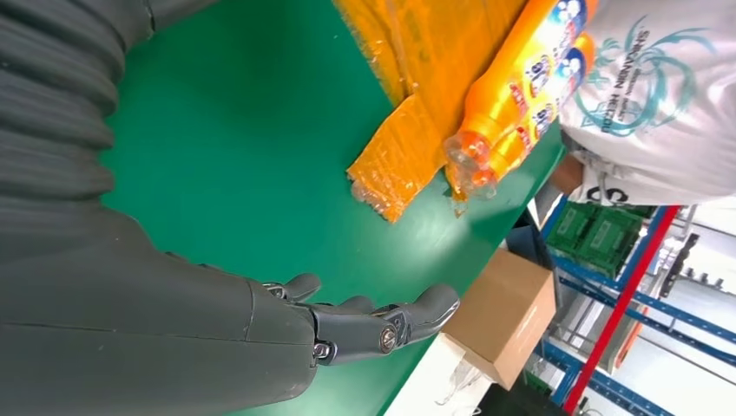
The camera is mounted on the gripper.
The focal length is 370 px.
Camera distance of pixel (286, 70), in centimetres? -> Approx. 32.3 cm.
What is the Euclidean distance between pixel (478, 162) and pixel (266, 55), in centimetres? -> Approx. 28.4 cm.
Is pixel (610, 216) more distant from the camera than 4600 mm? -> No.
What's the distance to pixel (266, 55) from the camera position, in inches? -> Approx. 12.1 in.
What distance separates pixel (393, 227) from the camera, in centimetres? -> Approx. 50.2 cm.
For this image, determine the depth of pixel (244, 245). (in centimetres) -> Approx. 35.6 cm.
